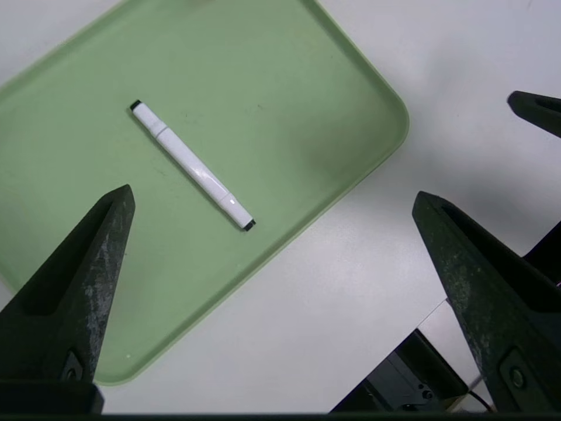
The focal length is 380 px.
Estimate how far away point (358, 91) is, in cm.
36.9
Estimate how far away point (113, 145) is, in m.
0.341
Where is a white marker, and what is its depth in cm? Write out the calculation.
Pixel: (164, 135)
Opposite edges: (134, 103), (251, 228)
Apparent span = √((251 − 134)² + (228 − 103)²) = 171 px
Physical span ≈ 15.1 cm
Depth = focal length × physical span / apparent span = 380 × 15.1 / 171 = 33.6 cm
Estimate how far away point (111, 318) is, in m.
0.328
